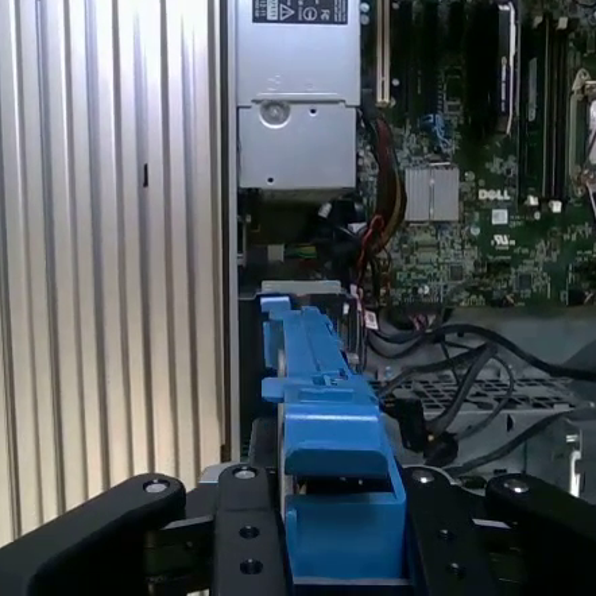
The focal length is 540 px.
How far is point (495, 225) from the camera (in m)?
0.448
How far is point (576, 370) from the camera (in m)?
0.408
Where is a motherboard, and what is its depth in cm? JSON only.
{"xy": [534, 84], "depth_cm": 43.2}
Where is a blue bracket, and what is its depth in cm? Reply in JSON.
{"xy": [333, 437], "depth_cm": 10.7}
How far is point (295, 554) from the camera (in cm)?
10.0
